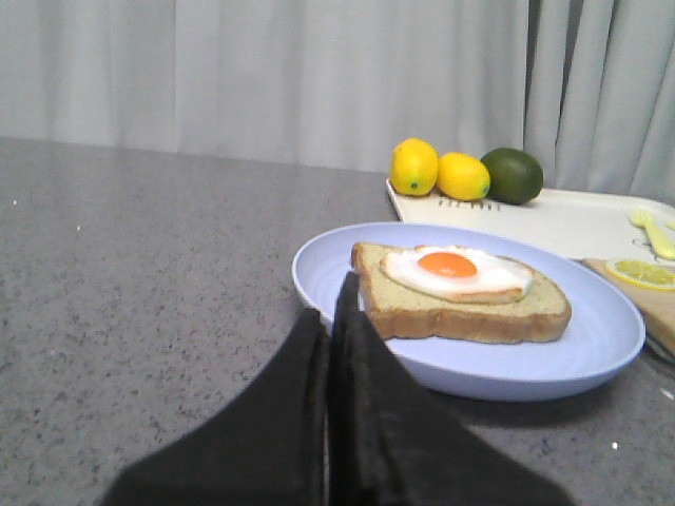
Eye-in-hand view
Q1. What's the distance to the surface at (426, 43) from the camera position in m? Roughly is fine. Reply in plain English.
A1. The distance between the lens and the surface at (426, 43) is 0.74 metres.

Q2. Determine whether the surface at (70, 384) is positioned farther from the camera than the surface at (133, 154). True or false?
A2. false

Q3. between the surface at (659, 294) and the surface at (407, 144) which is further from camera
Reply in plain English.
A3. Of the pair the surface at (659, 294) and the surface at (407, 144), the one farther out is the surface at (407, 144).

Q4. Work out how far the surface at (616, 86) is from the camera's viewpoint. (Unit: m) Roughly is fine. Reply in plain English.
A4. The surface at (616, 86) appears at a camera distance of 0.76 metres.

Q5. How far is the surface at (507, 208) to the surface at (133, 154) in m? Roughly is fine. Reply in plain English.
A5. The distance from the surface at (507, 208) to the surface at (133, 154) is 0.52 metres.

